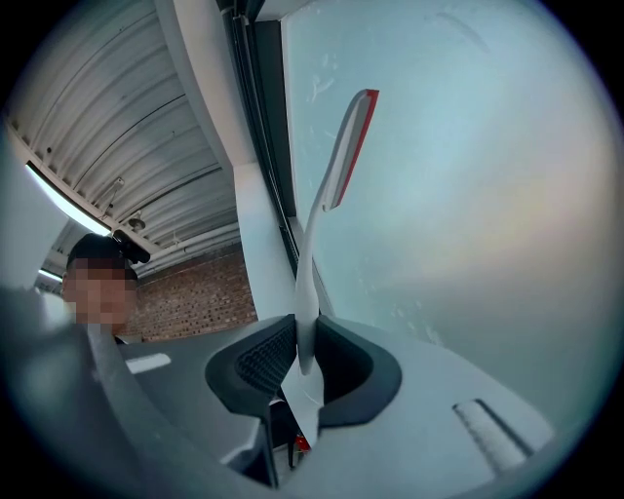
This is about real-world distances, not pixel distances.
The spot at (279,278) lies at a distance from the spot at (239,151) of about 996 mm.
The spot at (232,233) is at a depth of 1650 mm.
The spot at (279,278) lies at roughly 743 mm from the camera.
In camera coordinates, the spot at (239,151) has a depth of 947 mm.
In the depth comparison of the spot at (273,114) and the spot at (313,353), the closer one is the spot at (313,353).
